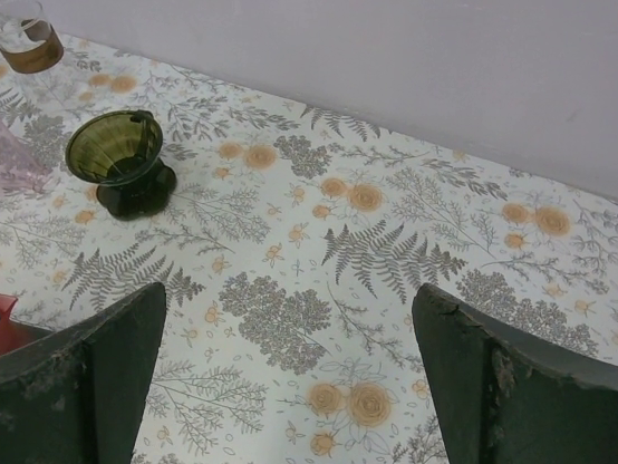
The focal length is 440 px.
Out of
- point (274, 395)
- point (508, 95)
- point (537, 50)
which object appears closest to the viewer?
point (274, 395)

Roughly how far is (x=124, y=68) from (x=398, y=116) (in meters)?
0.42

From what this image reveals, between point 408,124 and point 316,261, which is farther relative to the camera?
point 408,124

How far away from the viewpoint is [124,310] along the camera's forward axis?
114mm

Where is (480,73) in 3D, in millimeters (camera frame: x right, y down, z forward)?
(190, -177, 494)

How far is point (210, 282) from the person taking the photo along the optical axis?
47.1 centimetres

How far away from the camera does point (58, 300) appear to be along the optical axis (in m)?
0.46

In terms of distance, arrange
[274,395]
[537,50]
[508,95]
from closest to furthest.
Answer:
[274,395]
[537,50]
[508,95]

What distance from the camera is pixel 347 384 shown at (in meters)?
0.41

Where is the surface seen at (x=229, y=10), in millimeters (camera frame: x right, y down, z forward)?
(-102, -284, 561)

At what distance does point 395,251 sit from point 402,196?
7.7 cm

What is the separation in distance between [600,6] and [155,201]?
488 mm

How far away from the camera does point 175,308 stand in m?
0.46

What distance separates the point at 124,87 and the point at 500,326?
2.202ft

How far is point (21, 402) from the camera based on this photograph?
69 millimetres

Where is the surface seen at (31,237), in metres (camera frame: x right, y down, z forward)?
(-0.329, 0.006, 0.503)

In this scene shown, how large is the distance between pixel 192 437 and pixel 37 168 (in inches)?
15.98

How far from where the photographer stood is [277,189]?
0.54m

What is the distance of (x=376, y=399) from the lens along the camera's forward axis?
0.41 m

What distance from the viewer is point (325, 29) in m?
0.53

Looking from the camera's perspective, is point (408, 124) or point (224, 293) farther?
point (408, 124)

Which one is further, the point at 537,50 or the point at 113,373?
the point at 537,50

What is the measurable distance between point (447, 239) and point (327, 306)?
16.0 centimetres
